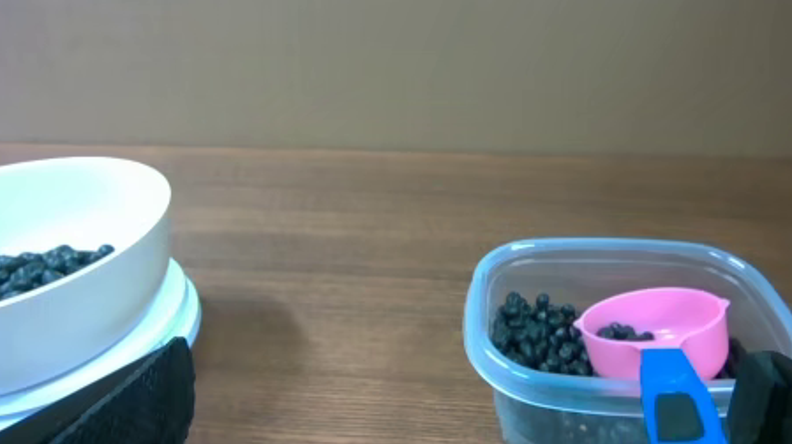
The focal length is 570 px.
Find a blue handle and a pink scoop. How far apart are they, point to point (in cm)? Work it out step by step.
Blue handle: pixel (679, 409), depth ≈ 20.5 cm
Pink scoop: pixel (676, 312), depth ≈ 32.2 cm
Offset in the image plane ≈ 4.1 cm
Depth offset = 32.2 − 20.5 = 11.7 cm
Straight-line distance = √(offset in the image plane² + depth offset²) = √(4.1² + 11.7²) = 12.4 cm
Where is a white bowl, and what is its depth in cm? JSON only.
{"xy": [83, 203], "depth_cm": 37.4}
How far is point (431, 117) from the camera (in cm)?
62.5
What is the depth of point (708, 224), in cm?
50.1
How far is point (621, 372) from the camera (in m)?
0.27
